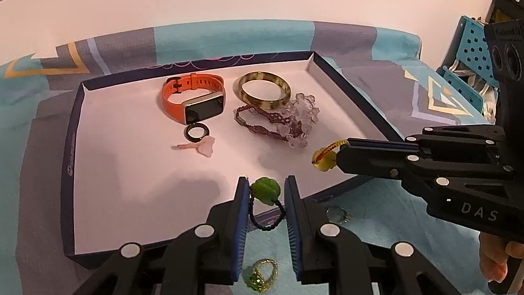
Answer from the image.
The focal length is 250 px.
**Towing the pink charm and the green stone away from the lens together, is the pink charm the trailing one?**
No

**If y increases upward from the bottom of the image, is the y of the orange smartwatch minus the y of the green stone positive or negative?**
Positive

